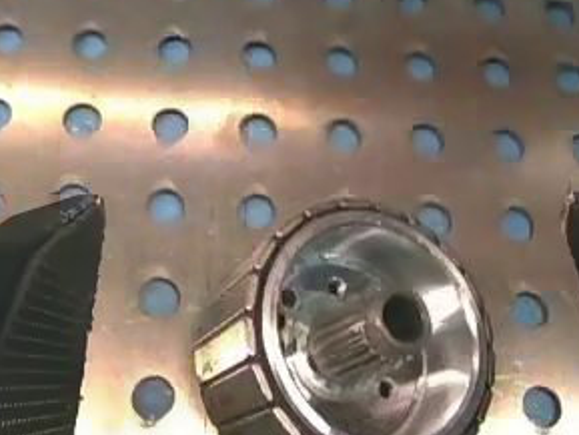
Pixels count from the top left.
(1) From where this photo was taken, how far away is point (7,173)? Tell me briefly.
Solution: Maybe 16.5 cm.
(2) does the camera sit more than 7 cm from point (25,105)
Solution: yes
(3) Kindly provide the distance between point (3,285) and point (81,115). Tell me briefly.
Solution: Straight line: 10.5 cm.
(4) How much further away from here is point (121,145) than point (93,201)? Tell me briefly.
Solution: 7.5 cm.
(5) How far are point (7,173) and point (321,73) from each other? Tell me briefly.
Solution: My estimate is 7.5 cm.
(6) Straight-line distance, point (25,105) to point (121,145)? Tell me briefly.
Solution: 2.3 cm or so.
